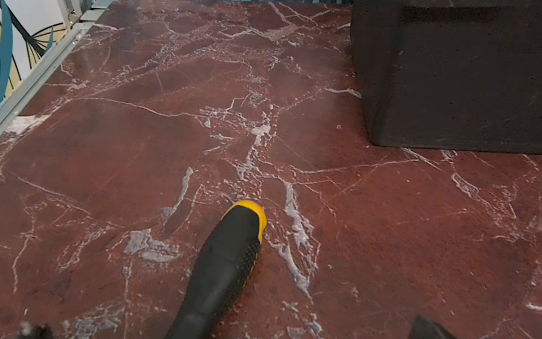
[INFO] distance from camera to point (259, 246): 19.3 centimetres
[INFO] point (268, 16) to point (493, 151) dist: 23.3 centimetres
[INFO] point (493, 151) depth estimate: 25.6 centimetres
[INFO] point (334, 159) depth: 25.2 centimetres
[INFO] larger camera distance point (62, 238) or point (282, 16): point (282, 16)
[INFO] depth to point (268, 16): 37.6 centimetres
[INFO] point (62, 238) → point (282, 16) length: 28.5 centimetres
